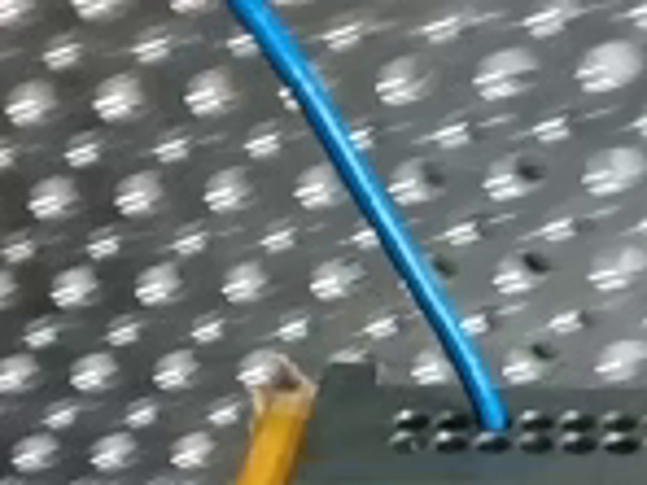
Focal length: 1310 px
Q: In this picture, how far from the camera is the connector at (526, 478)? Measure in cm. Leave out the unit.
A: 11.4
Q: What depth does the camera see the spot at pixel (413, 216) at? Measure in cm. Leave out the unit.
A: 27.1
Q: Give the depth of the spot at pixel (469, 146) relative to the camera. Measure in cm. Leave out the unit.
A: 26.2
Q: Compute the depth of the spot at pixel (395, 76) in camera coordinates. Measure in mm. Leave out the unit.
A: 263
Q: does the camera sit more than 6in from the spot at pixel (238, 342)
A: Yes.
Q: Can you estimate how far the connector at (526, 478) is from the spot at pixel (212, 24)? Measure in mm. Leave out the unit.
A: 175
